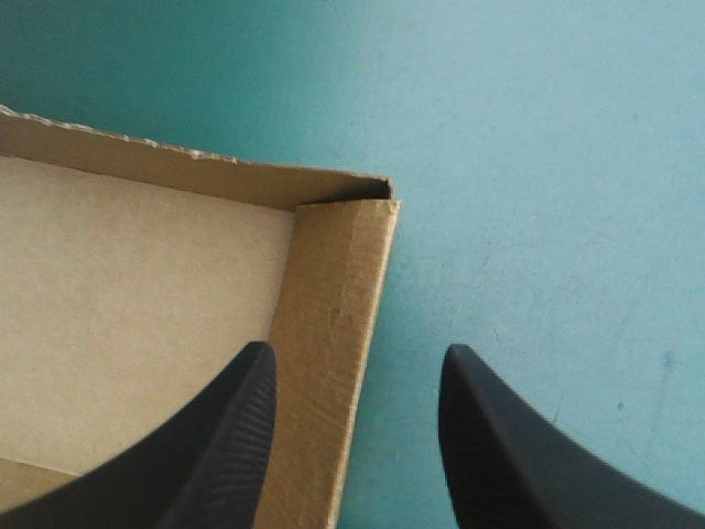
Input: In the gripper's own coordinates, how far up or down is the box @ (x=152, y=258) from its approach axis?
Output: Down: 5.0 cm
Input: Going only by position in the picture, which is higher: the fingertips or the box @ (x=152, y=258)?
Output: The box @ (x=152, y=258)
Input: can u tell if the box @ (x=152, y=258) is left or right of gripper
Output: Left
